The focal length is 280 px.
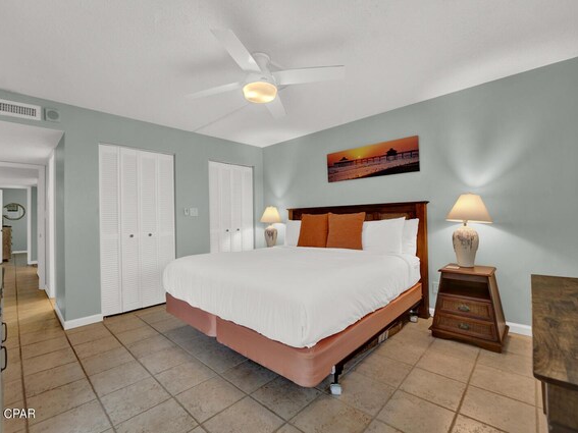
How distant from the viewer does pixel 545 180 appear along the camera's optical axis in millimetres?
2563

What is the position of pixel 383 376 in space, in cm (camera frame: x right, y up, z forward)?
(70, -118, 204)

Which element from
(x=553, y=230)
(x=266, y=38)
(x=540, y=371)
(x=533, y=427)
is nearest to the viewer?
(x=540, y=371)

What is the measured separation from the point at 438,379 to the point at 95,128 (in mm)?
4296

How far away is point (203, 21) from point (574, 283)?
9.00ft

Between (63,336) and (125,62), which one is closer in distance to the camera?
(125,62)

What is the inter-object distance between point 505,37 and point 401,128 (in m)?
1.40

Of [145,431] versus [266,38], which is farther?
[266,38]

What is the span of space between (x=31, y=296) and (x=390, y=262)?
5465 millimetres

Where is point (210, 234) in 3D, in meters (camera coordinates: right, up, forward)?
(-1.27, -0.30, 4.51)

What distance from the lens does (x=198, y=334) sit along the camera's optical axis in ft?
9.29

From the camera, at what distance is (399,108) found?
3480mm

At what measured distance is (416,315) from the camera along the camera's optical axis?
3.13 metres

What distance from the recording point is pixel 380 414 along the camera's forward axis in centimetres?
166

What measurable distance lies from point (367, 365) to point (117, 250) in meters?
3.20

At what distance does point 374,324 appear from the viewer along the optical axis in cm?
220

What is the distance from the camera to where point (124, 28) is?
6.45ft

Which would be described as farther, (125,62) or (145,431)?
(125,62)

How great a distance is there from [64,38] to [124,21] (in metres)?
0.54

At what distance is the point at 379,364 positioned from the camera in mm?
2210

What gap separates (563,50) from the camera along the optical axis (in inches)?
91.7

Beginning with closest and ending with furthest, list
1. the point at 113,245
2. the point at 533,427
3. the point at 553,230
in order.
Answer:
the point at 533,427 < the point at 553,230 < the point at 113,245

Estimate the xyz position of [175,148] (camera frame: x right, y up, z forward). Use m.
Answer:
(-1.66, 1.00, 4.08)
